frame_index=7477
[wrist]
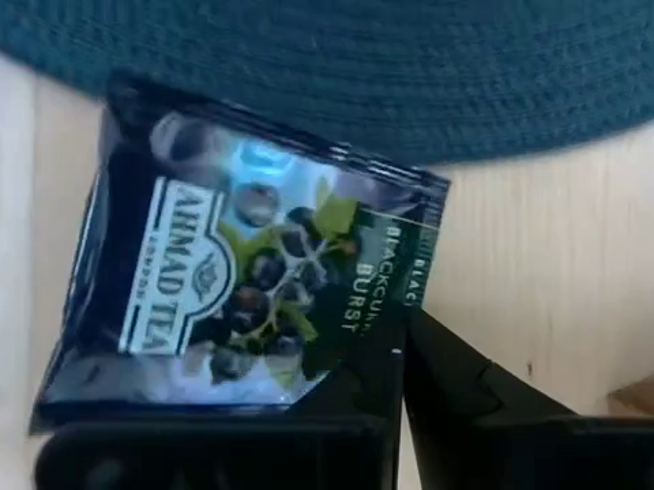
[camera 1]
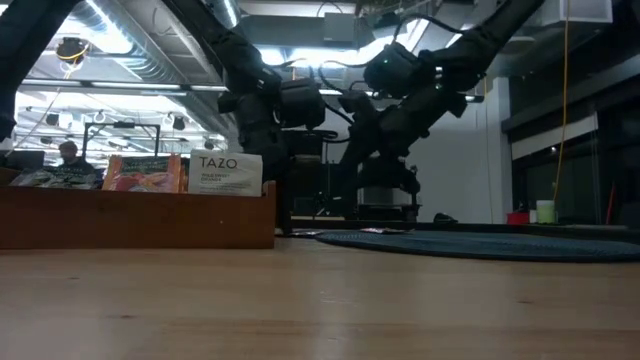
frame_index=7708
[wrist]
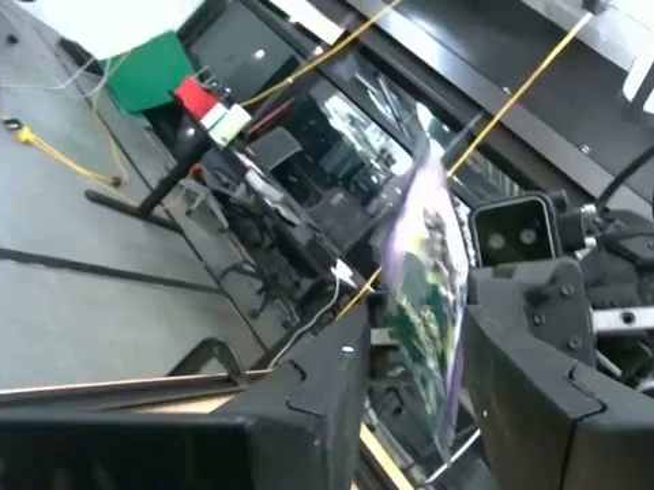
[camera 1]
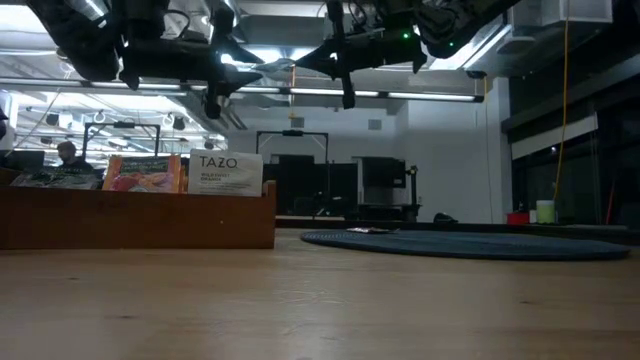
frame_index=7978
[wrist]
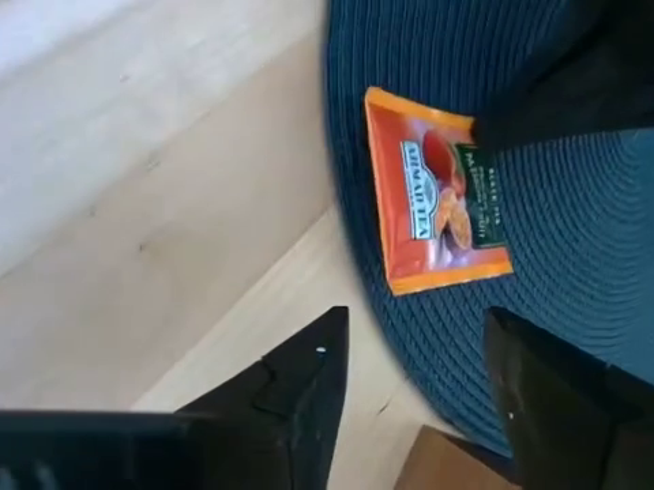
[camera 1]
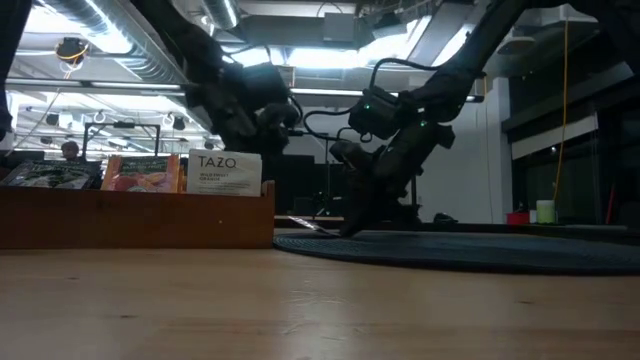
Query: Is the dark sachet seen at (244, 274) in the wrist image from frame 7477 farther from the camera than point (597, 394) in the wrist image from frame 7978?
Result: yes
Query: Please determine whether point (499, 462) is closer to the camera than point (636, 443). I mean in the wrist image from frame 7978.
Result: no
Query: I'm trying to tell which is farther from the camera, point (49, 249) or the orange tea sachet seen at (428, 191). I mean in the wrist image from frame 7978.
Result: orange tea sachet seen at (428, 191)
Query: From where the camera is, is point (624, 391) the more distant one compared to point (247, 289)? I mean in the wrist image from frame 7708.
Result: no
